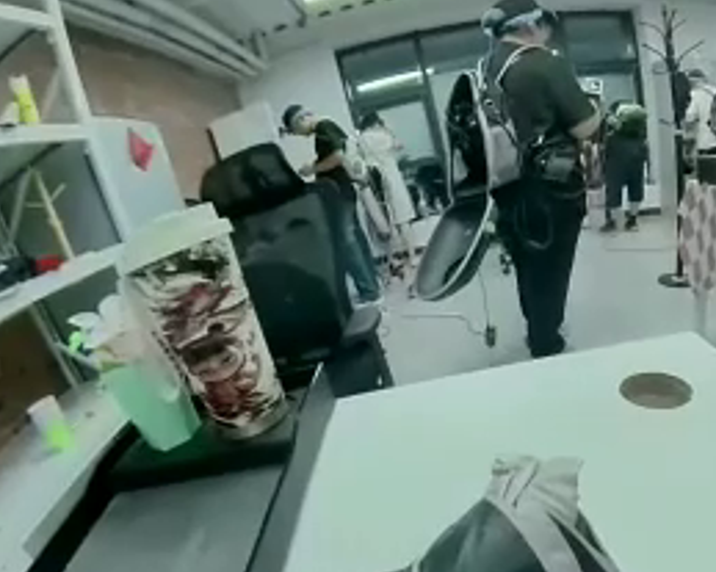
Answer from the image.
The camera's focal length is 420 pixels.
Compute the depth of point column 590, row 407 in camera coordinates. Use m. Number only.
0.284
Compute the depth of point column 410, row 526 in camera coordinates. Use m. Number only.
0.222
Compute the depth of point column 534, row 490 in camera coordinates. Use m. Number only.
0.148
Compute the depth of the patterned cup located at column 197, row 330 in camera coordinates. Use m. Number only.
0.317
Compute the depth of point column 81, row 556 in camera coordinates. Use m. Number only.
0.269
Compute the depth of point column 150, row 308 in camera coordinates. Use m. Number only.
0.317
